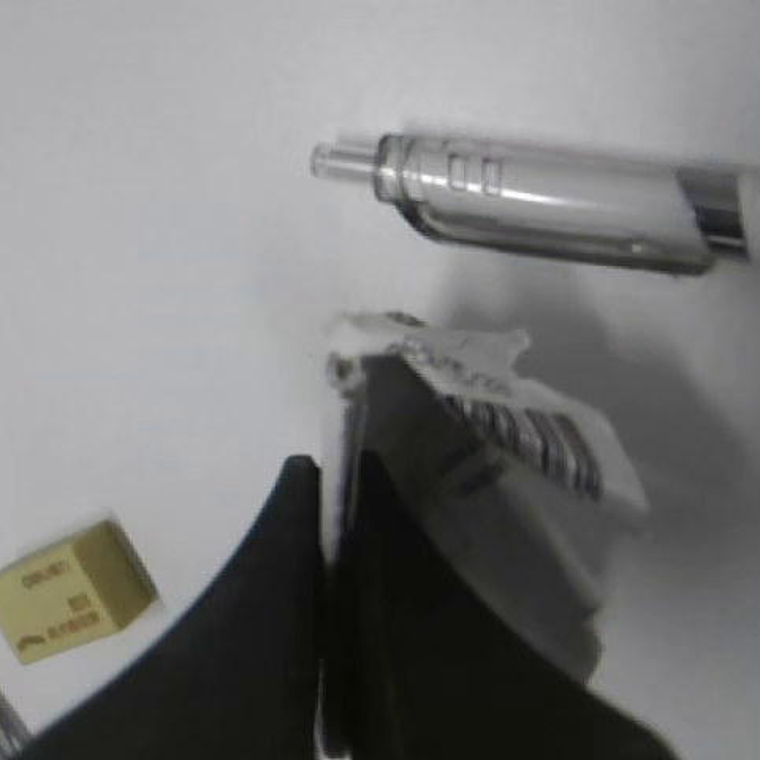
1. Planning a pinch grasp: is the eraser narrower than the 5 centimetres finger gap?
Yep
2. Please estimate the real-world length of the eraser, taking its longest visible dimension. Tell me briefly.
Best guess, 3 centimetres.
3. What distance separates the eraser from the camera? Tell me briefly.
Maybe 16 centimetres.
